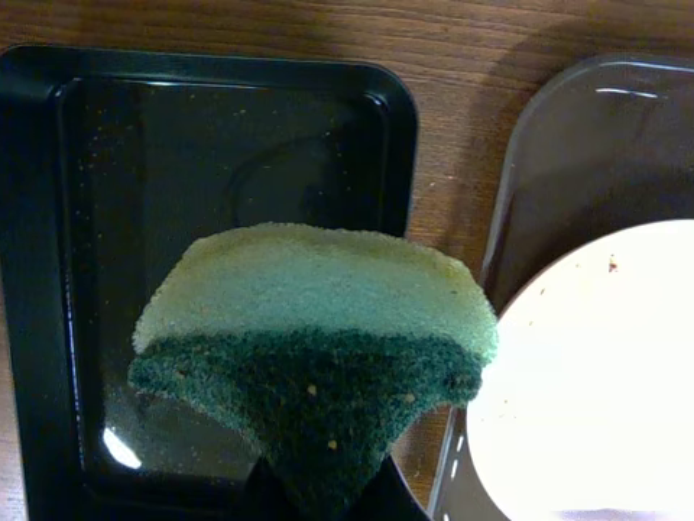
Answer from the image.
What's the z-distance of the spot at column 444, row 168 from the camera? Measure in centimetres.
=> Approximately 23.9 centimeters.
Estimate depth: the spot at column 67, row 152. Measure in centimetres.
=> Approximately 24.1 centimeters.
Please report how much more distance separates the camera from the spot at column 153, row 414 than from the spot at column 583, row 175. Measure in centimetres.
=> Approximately 4.2 centimeters.
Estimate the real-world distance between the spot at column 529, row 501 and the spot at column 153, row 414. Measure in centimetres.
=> Approximately 22.7 centimeters.
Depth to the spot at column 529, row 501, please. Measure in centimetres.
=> Approximately 27.3 centimeters.
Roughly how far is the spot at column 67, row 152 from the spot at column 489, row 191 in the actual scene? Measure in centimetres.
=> Approximately 22.1 centimeters.
